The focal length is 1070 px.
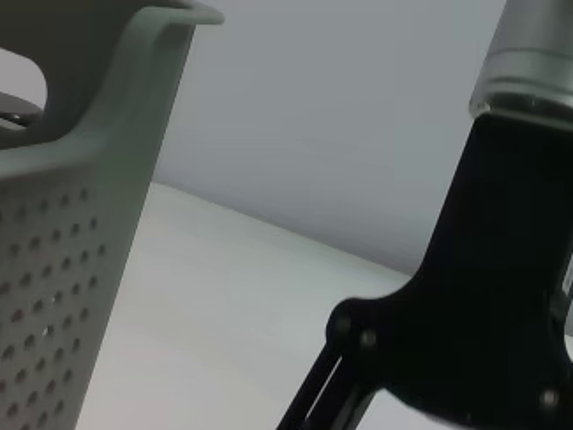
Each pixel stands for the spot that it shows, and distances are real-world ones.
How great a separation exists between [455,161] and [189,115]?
8.64 inches

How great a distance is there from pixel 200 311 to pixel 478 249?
13.32 inches

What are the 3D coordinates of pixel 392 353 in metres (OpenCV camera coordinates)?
(0.031, 0.041, 0.320)

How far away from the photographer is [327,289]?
73.3cm

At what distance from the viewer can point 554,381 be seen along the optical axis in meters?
0.30

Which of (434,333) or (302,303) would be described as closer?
(434,333)

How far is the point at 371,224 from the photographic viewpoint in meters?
0.84

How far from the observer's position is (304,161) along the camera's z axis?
854 mm

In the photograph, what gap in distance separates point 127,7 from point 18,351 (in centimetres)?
12.8

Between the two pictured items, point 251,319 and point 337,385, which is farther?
point 251,319

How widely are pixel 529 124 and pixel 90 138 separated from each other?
129 mm

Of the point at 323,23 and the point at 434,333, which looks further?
the point at 323,23

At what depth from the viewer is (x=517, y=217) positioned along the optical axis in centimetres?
31.2

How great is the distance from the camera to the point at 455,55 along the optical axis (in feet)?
2.64

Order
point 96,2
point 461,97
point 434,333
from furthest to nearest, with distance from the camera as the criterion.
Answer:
point 461,97, point 96,2, point 434,333

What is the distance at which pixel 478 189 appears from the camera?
12.58 inches

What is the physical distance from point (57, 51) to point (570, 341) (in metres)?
0.51

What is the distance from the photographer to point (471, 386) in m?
0.31

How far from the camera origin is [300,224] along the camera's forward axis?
0.86 meters

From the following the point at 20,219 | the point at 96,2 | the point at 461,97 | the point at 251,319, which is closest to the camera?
the point at 20,219

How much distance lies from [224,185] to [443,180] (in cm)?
17.9

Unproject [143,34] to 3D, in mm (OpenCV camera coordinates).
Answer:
(-37, -48, 285)

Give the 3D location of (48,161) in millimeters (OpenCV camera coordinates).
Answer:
(-56, -13, 259)
